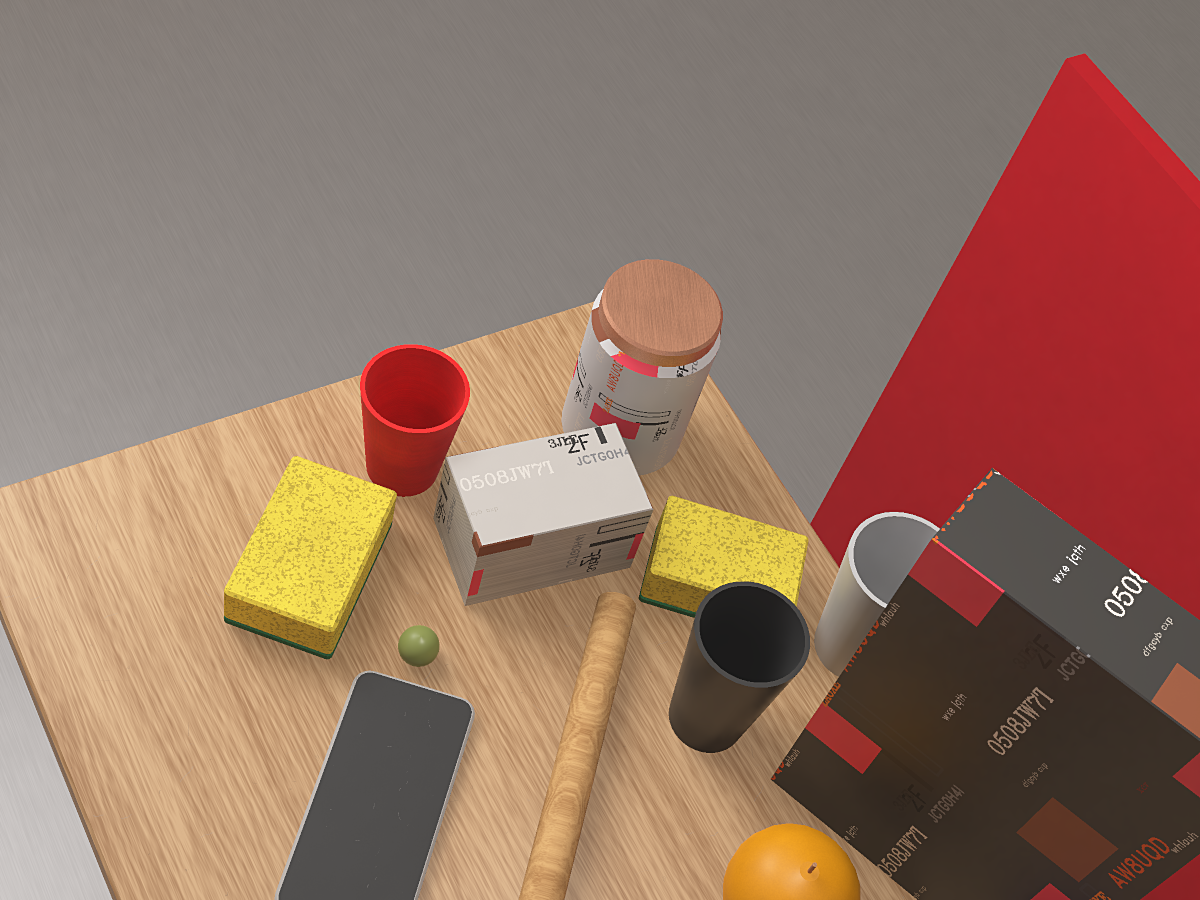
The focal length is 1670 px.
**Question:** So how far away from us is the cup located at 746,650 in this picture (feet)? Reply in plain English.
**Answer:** 3.3 ft or so.

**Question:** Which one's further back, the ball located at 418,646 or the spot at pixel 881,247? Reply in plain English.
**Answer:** It would be the spot at pixel 881,247.

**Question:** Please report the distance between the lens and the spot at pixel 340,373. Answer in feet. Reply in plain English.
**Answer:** Approximately 7.3 ft.

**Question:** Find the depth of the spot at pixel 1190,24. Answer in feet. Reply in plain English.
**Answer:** Maybe 9.9 ft.

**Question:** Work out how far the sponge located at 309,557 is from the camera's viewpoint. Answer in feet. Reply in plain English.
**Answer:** About 3.3 ft.

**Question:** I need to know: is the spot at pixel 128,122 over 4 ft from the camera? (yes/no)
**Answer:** Yes

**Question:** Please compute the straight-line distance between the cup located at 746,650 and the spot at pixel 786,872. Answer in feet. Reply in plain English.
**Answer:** Close to 0.5 ft.

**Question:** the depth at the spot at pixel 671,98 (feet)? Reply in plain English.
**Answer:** I'd estimate 8.7 ft.

